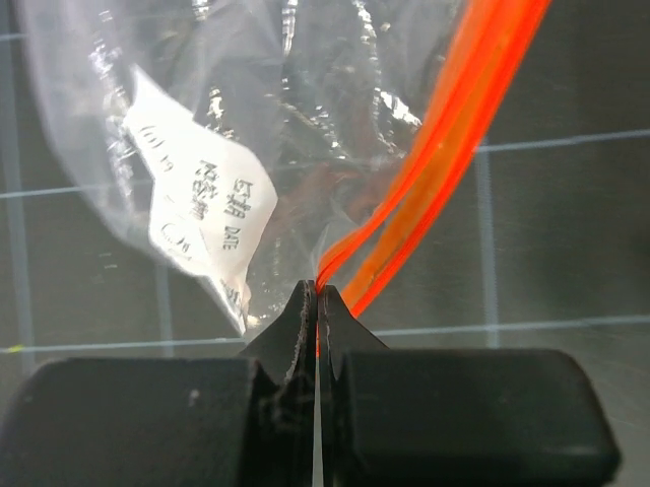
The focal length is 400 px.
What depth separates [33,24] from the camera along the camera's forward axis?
0.887ft

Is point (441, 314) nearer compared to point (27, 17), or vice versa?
point (441, 314)

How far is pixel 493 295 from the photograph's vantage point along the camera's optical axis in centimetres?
24.1

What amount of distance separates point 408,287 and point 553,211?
9.7cm

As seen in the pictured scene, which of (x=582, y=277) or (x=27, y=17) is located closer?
(x=582, y=277)

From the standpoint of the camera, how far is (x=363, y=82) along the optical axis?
23.4 cm

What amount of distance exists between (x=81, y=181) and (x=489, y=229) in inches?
10.59

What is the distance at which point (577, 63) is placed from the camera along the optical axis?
23.3 cm

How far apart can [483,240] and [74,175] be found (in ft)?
0.895

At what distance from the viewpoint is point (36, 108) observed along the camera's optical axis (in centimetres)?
27.2

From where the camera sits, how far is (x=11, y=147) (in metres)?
0.275

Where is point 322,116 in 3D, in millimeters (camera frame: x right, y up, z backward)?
(-2, 77, -237)

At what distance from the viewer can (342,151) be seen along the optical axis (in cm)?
23.4

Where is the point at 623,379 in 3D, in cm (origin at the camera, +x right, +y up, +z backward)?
(17.6, -8.0, -23.4)

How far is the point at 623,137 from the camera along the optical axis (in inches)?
9.09

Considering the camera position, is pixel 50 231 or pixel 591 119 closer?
pixel 591 119

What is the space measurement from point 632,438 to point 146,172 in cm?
33.6

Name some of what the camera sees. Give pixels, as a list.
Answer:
- white label (203,213)
- clear zip-top bag (305,122)
